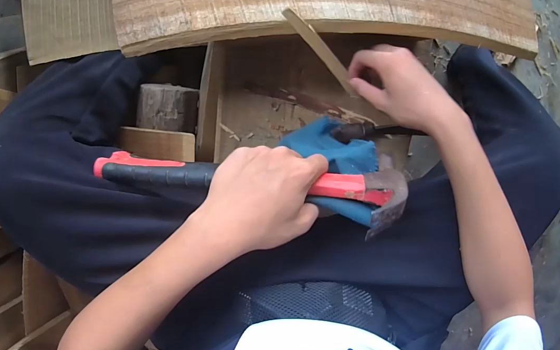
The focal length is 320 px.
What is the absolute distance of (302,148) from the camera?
389 mm

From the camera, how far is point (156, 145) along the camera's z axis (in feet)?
1.657

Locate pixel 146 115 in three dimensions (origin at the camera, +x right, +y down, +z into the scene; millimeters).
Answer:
(-226, -104, 516)

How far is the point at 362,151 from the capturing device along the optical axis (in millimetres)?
332

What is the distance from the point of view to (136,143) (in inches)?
20.13

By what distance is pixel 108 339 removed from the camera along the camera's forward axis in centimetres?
23.5

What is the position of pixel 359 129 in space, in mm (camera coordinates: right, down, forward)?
(117, -67, 458)

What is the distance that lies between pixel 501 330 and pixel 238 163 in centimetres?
32.3

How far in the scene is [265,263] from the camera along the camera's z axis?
0.336 metres

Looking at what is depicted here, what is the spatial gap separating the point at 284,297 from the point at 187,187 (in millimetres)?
150

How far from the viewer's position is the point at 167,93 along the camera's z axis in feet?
1.669

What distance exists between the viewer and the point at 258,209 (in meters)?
0.268

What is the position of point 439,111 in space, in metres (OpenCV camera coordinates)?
(0.166, -0.066, 0.302)

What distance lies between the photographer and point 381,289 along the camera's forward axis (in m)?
0.357

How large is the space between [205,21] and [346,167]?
0.223 meters
